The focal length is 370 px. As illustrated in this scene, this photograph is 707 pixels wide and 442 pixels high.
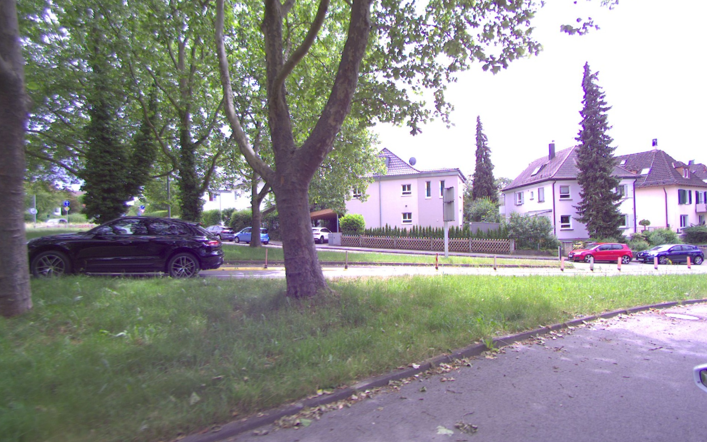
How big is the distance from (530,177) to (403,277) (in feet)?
116

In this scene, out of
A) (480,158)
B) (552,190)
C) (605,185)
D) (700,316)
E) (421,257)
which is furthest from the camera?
(480,158)

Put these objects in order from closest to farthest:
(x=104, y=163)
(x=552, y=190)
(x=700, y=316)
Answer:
(x=700, y=316) < (x=104, y=163) < (x=552, y=190)

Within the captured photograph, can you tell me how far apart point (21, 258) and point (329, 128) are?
15.1 feet

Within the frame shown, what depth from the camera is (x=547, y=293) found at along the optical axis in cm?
703

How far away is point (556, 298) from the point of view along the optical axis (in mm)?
6645

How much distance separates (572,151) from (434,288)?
123 feet

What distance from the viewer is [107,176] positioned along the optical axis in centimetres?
2172

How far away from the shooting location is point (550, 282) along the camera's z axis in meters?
8.17

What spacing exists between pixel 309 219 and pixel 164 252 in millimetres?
5371

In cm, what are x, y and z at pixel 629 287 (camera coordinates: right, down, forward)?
(587, 137, 774)

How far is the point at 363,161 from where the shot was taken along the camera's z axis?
19586 millimetres

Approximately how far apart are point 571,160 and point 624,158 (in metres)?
19.1

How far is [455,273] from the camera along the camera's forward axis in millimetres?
8762

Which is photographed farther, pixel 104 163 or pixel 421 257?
pixel 104 163

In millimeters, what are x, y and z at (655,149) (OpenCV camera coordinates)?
(38507, -8699, 46395)

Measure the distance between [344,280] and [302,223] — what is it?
234 cm

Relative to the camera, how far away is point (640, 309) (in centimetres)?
675

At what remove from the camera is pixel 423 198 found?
3719 cm

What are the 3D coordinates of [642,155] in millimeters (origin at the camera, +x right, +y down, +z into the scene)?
(37383, -8050, 47068)

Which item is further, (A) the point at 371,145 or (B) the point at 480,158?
(B) the point at 480,158

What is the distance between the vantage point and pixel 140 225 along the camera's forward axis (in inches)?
369

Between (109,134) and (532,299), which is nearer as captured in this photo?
(532,299)
